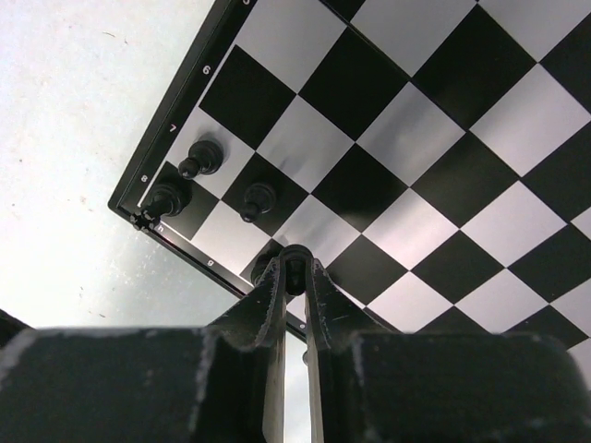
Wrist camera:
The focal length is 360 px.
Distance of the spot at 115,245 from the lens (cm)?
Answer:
approximately 22.0 cm
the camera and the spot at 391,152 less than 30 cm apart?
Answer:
yes
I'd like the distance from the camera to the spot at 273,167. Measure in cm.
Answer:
approximately 16.5 cm
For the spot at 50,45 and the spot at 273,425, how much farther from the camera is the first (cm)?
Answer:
approximately 9.0 cm
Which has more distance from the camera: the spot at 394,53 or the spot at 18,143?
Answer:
the spot at 18,143
